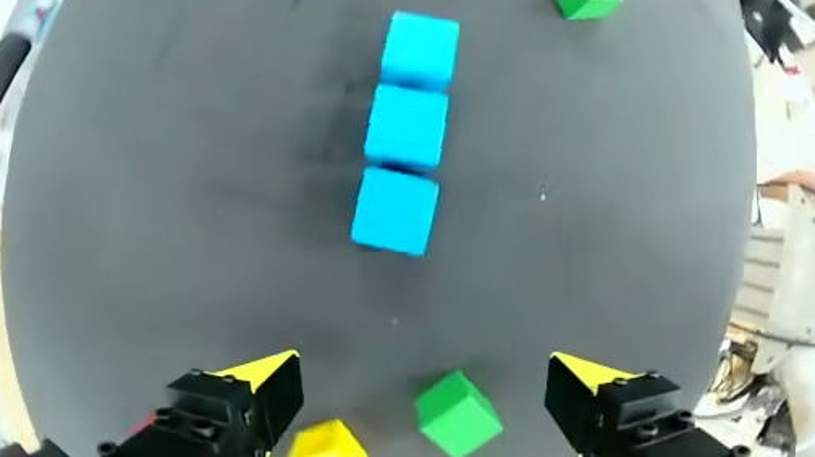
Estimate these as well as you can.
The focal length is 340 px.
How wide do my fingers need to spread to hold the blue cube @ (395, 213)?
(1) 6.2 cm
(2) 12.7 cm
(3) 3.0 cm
3
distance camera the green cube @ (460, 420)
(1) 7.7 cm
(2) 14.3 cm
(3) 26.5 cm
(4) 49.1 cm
2
